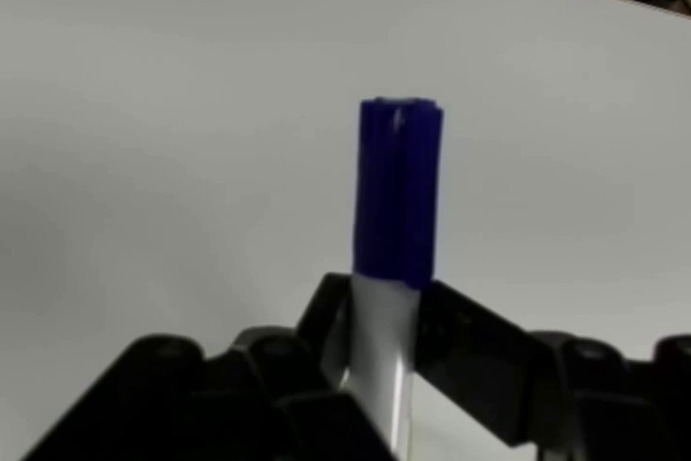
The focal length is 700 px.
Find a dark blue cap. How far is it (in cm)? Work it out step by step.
Location: (400, 121)
Endpoints: (392, 280), (402, 98)
Size in the image = √((402 − 392)² + (280 − 98)²) = 182 px
Actual size ≈ 4.0 cm
Depth = focal length × actual size ÷ size in the image = 700 × 4.0 ÷ 182 = 15.4 cm
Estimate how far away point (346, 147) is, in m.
0.315
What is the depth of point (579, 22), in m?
0.328
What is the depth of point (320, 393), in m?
0.107
